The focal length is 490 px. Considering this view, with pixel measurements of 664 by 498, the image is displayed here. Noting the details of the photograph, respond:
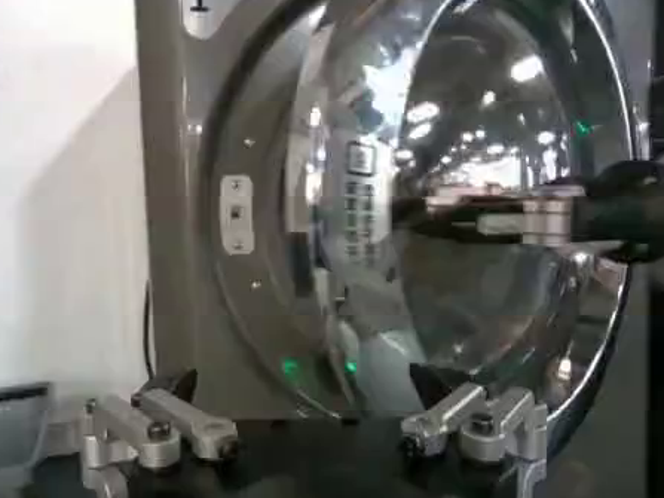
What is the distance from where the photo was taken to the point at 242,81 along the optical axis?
0.51 m

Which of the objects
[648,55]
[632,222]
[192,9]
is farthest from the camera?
[648,55]

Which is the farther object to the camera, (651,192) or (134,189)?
(134,189)

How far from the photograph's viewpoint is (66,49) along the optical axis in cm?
110.2

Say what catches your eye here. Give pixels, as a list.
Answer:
- door (479, 103)

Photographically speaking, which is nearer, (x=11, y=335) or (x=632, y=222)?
(x=632, y=222)

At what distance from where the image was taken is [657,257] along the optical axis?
0.36 meters

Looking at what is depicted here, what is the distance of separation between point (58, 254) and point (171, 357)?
76.6 centimetres

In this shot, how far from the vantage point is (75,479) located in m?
1.03

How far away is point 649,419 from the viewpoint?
2.491ft

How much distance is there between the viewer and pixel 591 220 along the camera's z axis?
34.4 cm

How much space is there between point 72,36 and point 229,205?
89.8cm

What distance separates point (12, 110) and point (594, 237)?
1.19m

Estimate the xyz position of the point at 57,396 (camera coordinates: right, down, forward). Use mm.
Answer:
(-655, 351, 1100)

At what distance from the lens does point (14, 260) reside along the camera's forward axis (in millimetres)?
1057

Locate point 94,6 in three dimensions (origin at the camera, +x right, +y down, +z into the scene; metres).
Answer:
(-0.565, -0.576, 1.126)

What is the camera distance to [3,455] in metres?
0.87

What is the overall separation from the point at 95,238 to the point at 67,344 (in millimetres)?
260
